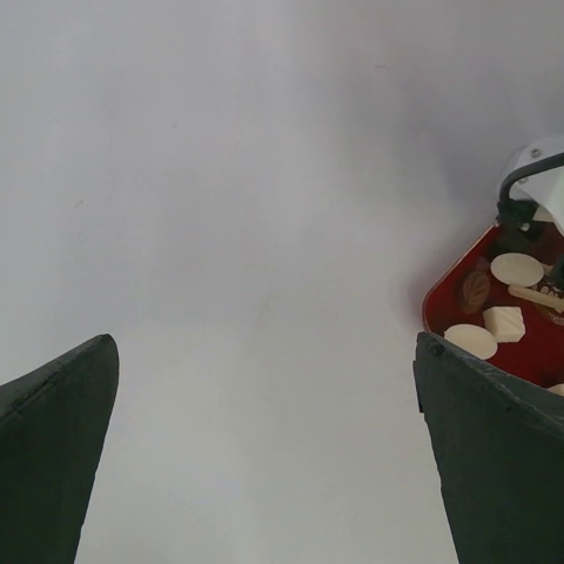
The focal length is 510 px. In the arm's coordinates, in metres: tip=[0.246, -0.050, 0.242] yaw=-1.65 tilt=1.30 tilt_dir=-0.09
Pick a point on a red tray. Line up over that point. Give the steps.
Red tray: at (559, 353)
Where the gripper would land: (248, 441)
Error right in the image ≈ 0.251 m
Error up in the image ≈ 0.069 m
Image right, in the arm's axes = (cos(yaw), sin(yaw)) = (cos(-1.65), sin(-1.65)) = (-0.079, -0.997)
Image up, in the arm's axes = (-sin(yaw), cos(yaw)) = (0.997, -0.079)
Move = error right × image right + error up × image up = 0.251 × (-0.079, -0.997) + 0.069 × (0.997, -0.079) = (0.049, -0.256) m
Goal = tip + move = (0.246, -0.050) + (0.049, -0.256) = (0.295, -0.306) m
Length of the move = √(0.049² + (-0.256)²) = 0.261 m
Lined up before moving (within 0.02 m)? 0.261 ≥ 0.02, so no
